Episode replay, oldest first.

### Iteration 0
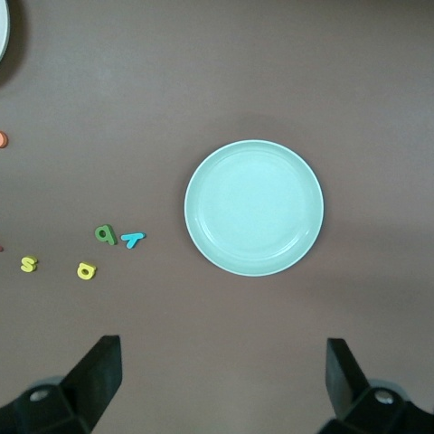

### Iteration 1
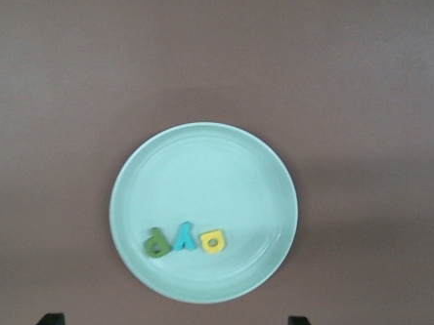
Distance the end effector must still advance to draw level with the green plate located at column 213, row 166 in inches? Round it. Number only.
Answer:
10
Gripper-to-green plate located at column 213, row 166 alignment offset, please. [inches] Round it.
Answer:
right by 1; up by 2
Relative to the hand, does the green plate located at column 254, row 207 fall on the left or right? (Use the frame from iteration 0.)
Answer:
right
